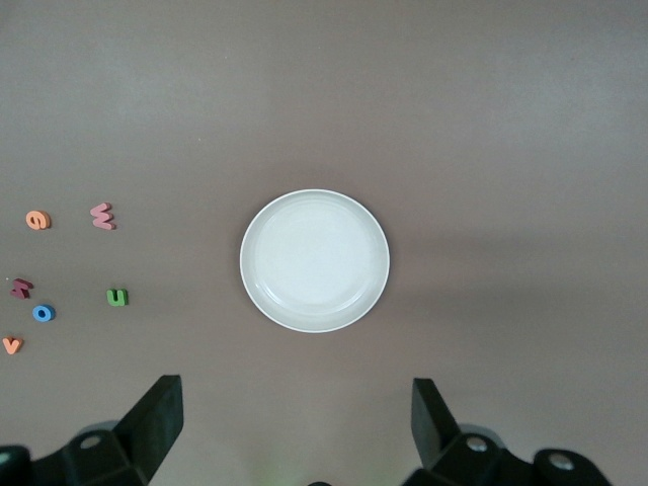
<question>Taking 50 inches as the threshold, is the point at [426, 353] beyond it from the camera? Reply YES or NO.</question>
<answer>NO.</answer>
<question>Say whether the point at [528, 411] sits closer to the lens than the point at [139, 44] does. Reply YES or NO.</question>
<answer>NO.</answer>
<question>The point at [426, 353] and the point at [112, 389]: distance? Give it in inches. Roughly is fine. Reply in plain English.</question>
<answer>roughly 19 inches</answer>
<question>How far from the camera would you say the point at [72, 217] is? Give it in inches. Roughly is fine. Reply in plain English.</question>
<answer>Close to 21 inches.</answer>
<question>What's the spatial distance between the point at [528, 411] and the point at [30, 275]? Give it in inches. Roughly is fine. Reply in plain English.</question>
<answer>~30 inches</answer>
